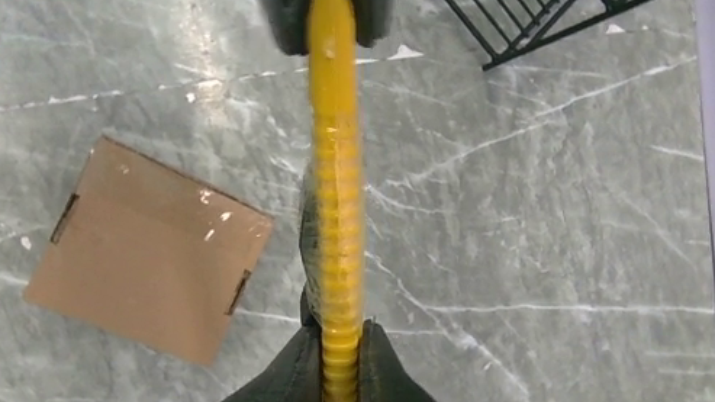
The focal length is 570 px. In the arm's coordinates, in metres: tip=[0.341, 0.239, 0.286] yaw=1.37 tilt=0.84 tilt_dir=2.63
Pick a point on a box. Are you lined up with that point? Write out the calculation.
Box: at (151, 257)
Going straight down, the gripper lands at: (244, 267)
Offset right in the image: about -0.054 m
Offset up in the image: about 0.007 m
Image right, in the arm's axes = (cos(yaw), sin(yaw)) = (cos(1.37), sin(1.37)) = (0.199, 0.980)
Image up, in the arm's axes = (-sin(yaw), cos(yaw)) = (-0.980, 0.199)
Move = offset right * image right + offset up * image up = -0.054 * (0.199, 0.980) + 0.007 * (-0.980, 0.199) = (-0.018, -0.052) m
Target = tip + move = (0.341, 0.239) + (-0.018, -0.052) = (0.323, 0.187) m
Distance to move = sqrt((-0.018)^2 + (-0.052)^2) = 0.055 m
Lined up (within 0.02 m)? 0.055 >= 0.02, so no
